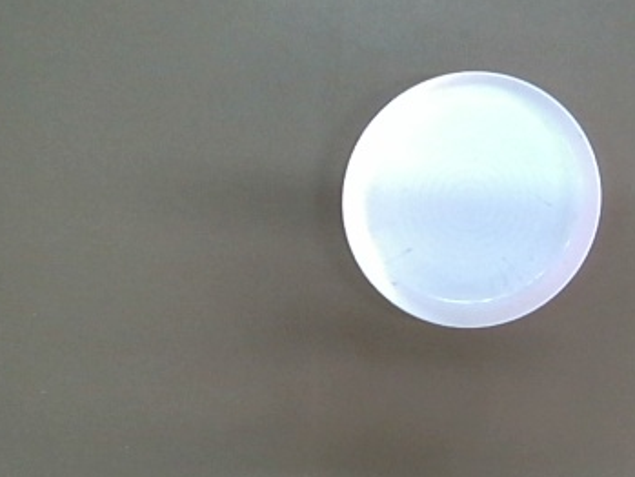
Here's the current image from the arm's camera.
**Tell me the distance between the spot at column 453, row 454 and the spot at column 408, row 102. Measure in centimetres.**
Around 28.3 centimetres

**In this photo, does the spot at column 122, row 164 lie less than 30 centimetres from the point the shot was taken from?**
No

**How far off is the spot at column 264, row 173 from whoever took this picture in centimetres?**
Around 52.2 centimetres

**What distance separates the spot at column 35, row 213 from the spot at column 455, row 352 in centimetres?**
Around 32.9 centimetres

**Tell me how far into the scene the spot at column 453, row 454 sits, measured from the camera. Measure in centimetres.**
Around 55.8 centimetres

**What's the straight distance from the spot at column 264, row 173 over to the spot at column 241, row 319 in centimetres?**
Around 11.4 centimetres

